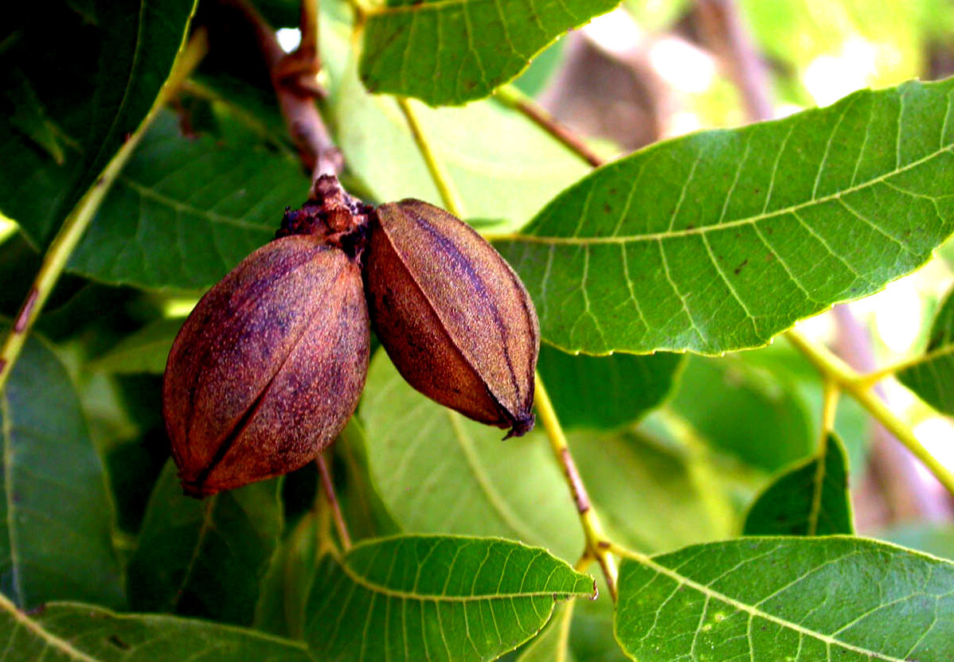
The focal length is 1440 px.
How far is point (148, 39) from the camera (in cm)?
23.3
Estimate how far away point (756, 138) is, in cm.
24.9
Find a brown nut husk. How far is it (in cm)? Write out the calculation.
Location: (267, 366)
Endpoints: (193, 494), (334, 248)
Size in pixels = √((334 − 193)² + (494 − 248)²) = 284 px
Real size ≈ 4.3 cm
Depth = focal length × real size / size in pixels = 1440 × 4.3 / 284 = 21.8 cm
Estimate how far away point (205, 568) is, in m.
0.271
